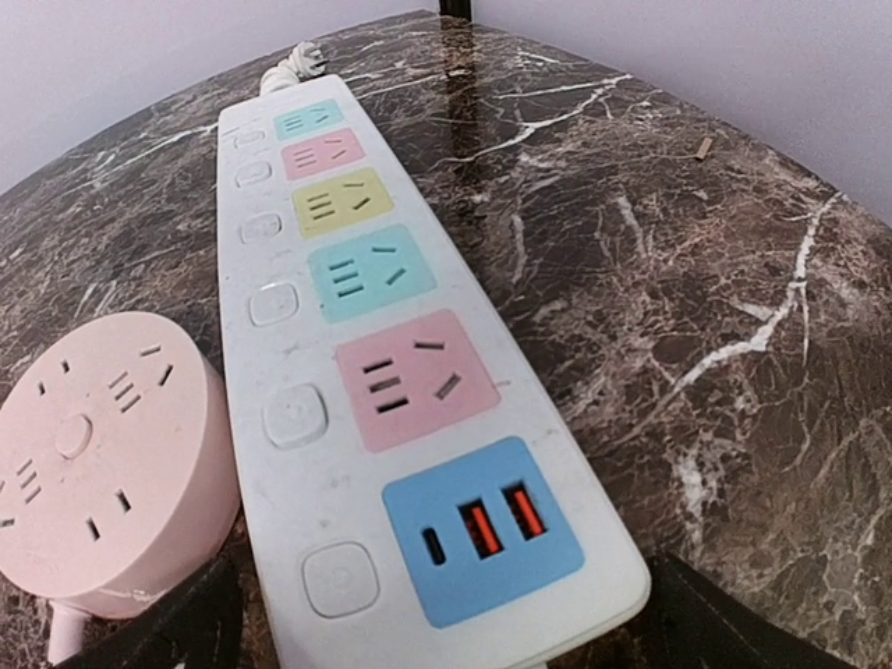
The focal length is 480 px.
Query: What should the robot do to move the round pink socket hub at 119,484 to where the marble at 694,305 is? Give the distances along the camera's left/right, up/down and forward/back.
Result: Right: 18.2 centimetres / up: 5.1 centimetres / forward: 5.6 centimetres
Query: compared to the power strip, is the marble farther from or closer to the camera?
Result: Farther
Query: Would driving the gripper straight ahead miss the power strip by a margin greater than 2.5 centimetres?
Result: No
